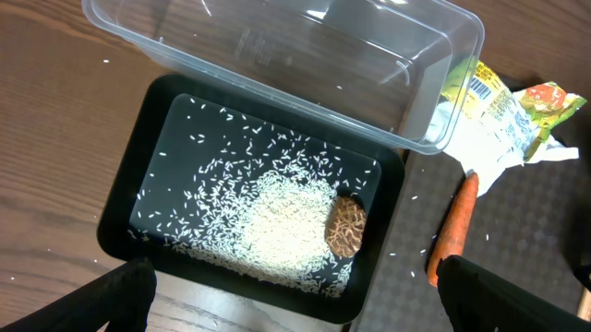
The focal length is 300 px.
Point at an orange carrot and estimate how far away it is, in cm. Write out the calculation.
Position in the image: (452, 235)
Edges: (434, 286), (477, 174)
Size in pixels = √((477 − 434)² + (286 − 174)²) = 120 px
Physical size ≈ 13.8 cm
Depth = focal length × physical size / size in pixels = 300 × 13.8 / 120 = 34.5 cm
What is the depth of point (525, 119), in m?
0.338
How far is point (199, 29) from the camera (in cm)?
33.2
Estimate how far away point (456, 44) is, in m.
0.278
